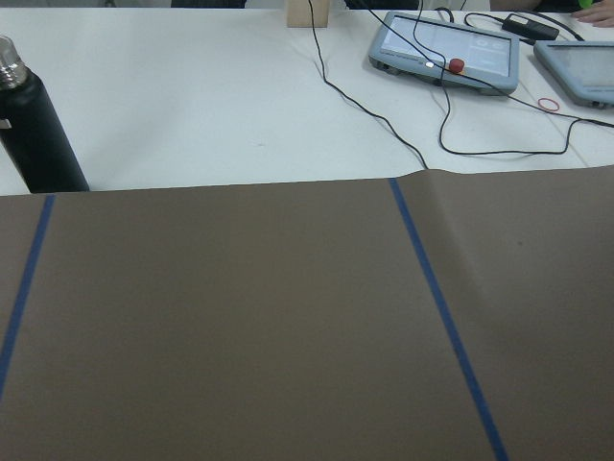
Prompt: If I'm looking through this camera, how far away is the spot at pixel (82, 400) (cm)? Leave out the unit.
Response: 37.0

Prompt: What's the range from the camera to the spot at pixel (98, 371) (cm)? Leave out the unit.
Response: 38.6

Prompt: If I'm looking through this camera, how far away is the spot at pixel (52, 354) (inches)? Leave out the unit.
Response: 15.6

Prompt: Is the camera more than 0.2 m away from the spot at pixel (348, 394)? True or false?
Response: true

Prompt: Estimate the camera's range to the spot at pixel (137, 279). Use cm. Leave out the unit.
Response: 44.6

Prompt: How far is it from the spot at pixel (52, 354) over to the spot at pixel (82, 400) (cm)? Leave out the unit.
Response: 5.7

